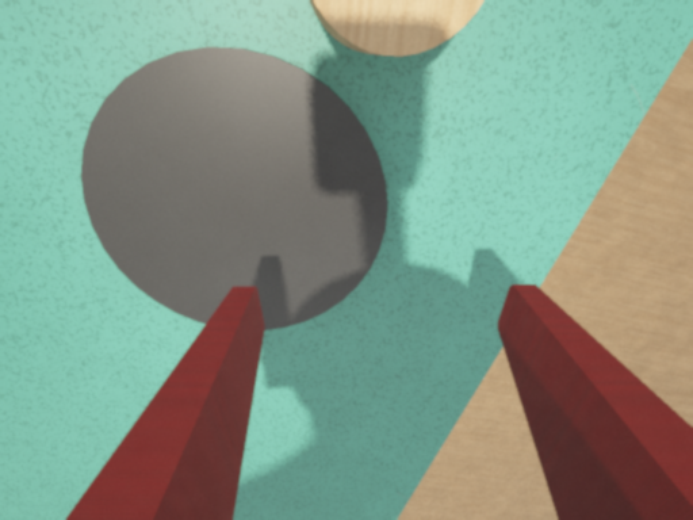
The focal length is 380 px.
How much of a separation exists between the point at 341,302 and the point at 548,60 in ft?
0.358

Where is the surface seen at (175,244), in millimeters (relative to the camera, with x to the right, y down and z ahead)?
(-61, -6, 133)

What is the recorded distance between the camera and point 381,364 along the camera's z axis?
174 millimetres

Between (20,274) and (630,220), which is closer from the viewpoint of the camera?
(20,274)

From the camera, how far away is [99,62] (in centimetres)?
10.8

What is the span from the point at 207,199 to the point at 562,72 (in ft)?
0.395

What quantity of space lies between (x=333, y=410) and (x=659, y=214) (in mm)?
1449

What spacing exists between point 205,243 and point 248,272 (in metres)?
0.019

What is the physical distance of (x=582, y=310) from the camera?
1379 millimetres

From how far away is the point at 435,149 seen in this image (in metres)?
0.127

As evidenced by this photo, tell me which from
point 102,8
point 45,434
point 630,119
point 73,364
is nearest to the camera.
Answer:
point 102,8

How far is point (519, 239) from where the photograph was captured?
0.145 metres

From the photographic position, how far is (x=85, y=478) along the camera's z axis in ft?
0.661

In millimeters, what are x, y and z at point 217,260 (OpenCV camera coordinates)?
(-47, 0, 138)

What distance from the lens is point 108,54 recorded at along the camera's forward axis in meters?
0.108

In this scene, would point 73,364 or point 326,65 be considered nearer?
point 326,65

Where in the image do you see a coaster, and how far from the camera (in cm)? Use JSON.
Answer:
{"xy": [234, 184], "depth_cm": 12.4}

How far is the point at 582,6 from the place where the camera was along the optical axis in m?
0.109
